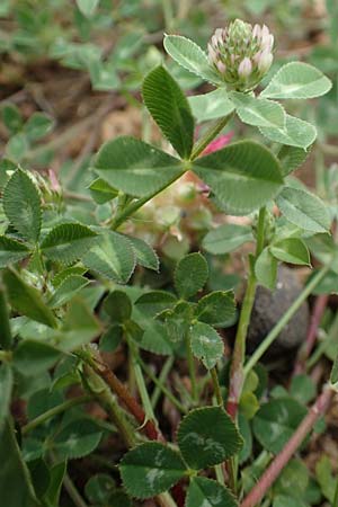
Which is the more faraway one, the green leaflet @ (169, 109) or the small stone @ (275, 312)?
the small stone
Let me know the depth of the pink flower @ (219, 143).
9.5 in
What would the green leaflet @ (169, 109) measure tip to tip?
0.6 in
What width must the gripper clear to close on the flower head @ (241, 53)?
0.5 in
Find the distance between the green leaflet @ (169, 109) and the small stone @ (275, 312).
3.1 in
